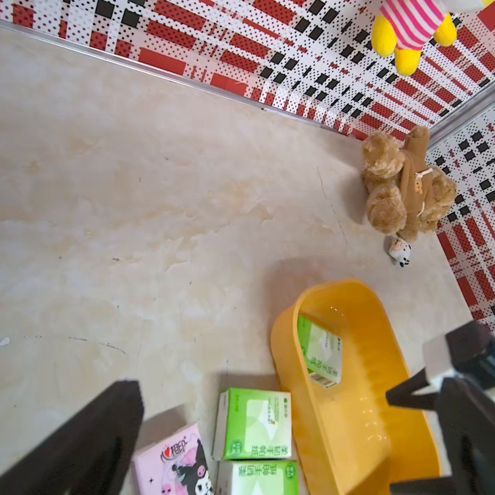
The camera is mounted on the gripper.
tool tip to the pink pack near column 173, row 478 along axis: 7.6 cm
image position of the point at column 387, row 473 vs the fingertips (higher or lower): lower
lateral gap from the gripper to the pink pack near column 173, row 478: left by 9.0 cm
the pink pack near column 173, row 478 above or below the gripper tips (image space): below
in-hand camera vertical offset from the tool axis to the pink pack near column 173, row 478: down by 20.1 cm
